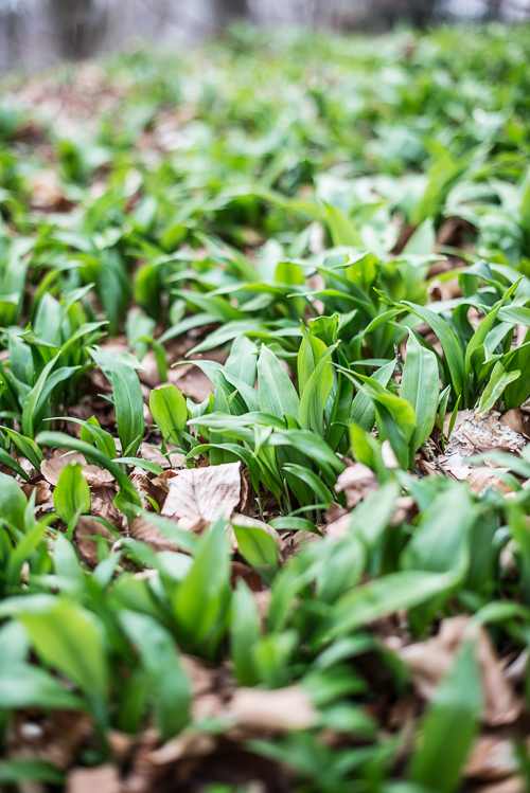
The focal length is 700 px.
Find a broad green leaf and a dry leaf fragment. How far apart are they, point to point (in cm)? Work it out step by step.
Broad green leaf: pixel (420, 389), depth ≈ 56.0 cm
Dry leaf fragment: pixel (443, 660), depth ≈ 37.8 cm
Offset across the image ≈ 15.2 cm
Depth offset = 56.0 − 37.8 = 18.2 cm
Straight-line distance = √(offset across the image² + depth offset²) = √(15.2² + 18.2²) = 23.7 cm
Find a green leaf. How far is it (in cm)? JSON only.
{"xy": [449, 726], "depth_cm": 33.3}
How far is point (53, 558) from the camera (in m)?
0.471
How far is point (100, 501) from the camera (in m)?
0.586
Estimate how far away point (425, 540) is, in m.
0.409
